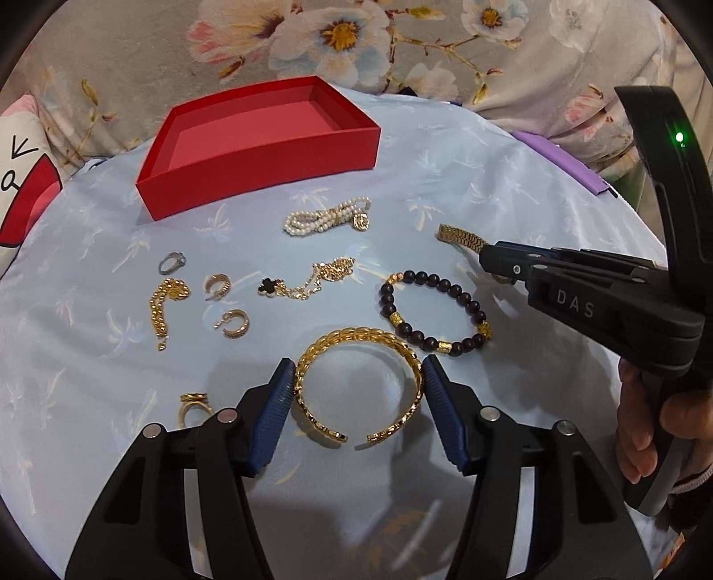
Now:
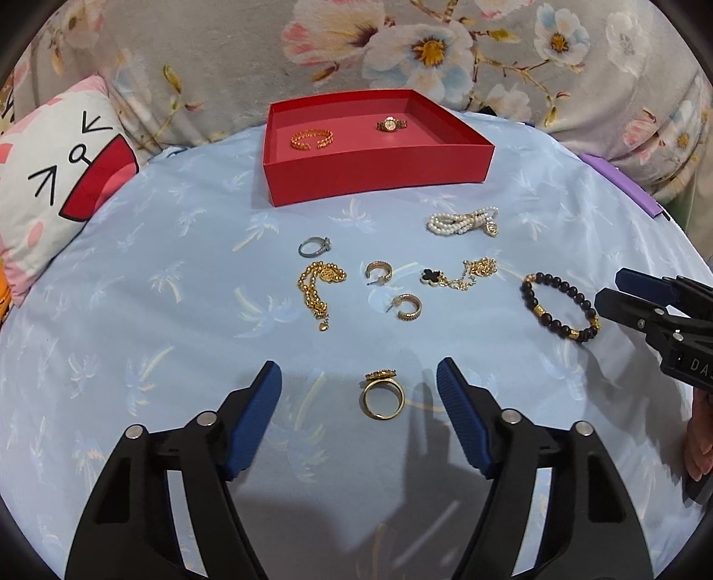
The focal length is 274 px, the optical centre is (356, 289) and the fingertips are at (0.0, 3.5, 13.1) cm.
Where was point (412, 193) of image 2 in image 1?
[284, 191]
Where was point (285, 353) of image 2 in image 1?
[130, 373]
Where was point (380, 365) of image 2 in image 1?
[200, 385]
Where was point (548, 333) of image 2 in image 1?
[406, 346]
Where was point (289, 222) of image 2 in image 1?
[159, 238]
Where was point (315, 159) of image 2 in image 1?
[186, 168]
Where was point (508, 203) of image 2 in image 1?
[400, 189]
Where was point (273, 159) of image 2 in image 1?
[149, 174]
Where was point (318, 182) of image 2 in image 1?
[193, 190]
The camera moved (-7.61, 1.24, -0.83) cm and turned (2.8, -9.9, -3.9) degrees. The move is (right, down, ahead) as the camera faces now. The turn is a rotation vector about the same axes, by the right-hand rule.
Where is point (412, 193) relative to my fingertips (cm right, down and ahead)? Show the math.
Same point in image 1: (284, 191)
Lens distortion: too large to triangulate
Depth ≈ 26.1 cm
Right of the camera ≈ 5.6 cm
Down from the camera ≈ -9.6 cm
Offset = (right, down, depth) - fingertips = (5.6, -9.6, 26.1) - (0.0, 3.5, 13.1) = (5.6, -13.1, 13.0) cm
Would the fingertips close on that exact spot? no
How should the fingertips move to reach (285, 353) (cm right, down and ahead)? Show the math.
Same point in image 1: (130, 373)
Lens distortion: too large to triangulate
Depth ≈ 14.5 cm
Right of the camera ≈ -3.9 cm
Down from the camera ≈ 3.5 cm
Offset = (right, down, depth) - fingertips = (-3.9, 3.5, 14.5) - (0.0, 3.5, 13.1) = (-3.9, 0.0, 1.4) cm
Would the fingertips close on that exact spot? maybe
